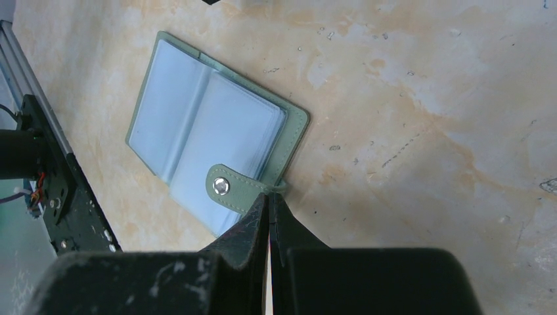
Input: Find the distance between the spot at (288, 67) and the camera. Use cm. Answer in JSON.
Output: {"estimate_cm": 16.3}
Input: What's the distance to the spot at (388, 244) from the camera position, in cm? Answer in JSON.
Output: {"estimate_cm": 13.3}
Input: Work out how far the spot at (175, 98) is from the camera's viewpoint. Use cm. Answer in JSON.
Output: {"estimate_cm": 21.2}
Input: From the camera's point of view, is the spot at (386, 104) or the spot at (203, 175) farther away? Answer in JSON.
Output: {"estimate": "spot at (203, 175)"}
Input: Which has the larger distance to the camera, the spot at (133, 119) or the spot at (48, 202)? Answer in JSON.
Output: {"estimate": "spot at (48, 202)"}
